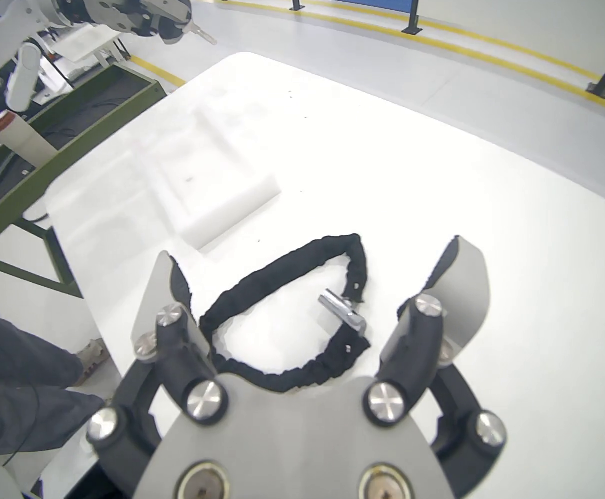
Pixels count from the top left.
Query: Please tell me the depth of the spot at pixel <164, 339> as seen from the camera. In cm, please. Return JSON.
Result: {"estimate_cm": 7.8}
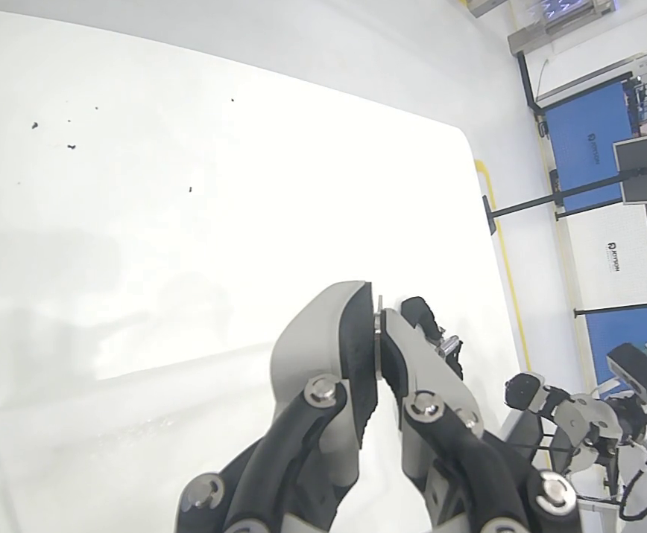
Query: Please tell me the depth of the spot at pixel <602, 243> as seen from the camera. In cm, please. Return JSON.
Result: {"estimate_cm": 357.9}
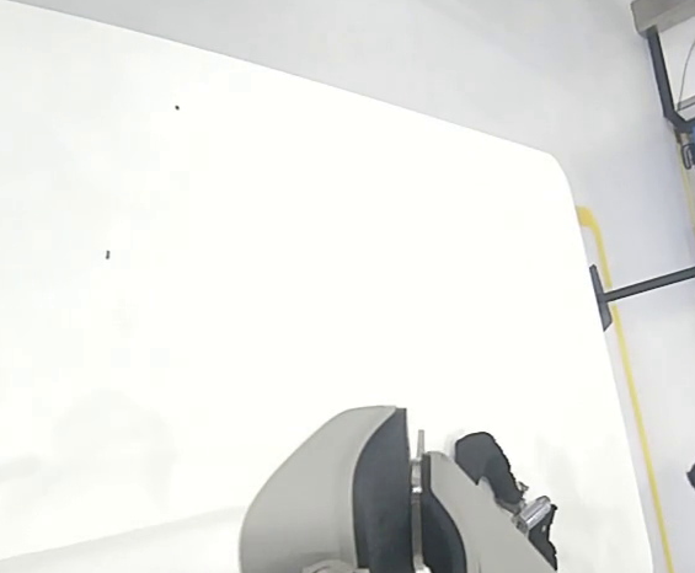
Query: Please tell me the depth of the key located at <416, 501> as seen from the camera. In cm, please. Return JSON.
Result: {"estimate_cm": 11.4}
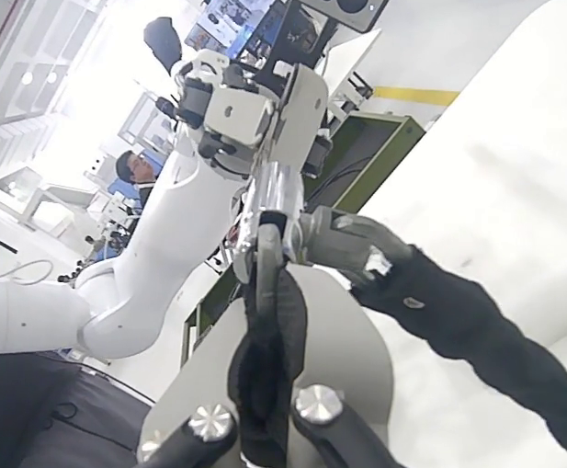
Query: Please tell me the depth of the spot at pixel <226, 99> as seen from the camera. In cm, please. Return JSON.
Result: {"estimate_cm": 21.5}
